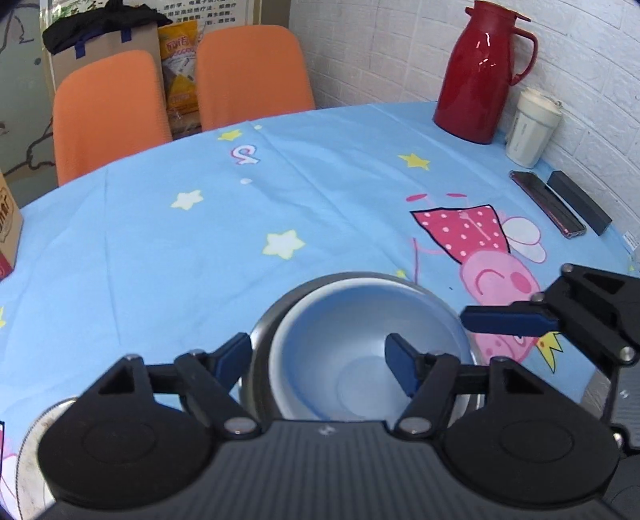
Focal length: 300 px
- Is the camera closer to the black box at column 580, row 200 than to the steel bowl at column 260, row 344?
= no
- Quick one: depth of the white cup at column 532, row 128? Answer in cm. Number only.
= 40.3
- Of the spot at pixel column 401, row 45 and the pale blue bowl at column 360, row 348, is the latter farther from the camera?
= no
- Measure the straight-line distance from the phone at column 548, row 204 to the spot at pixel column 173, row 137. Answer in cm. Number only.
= 109.4
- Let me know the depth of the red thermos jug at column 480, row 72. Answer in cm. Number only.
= 40.5
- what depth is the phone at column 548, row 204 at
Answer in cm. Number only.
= 37.4
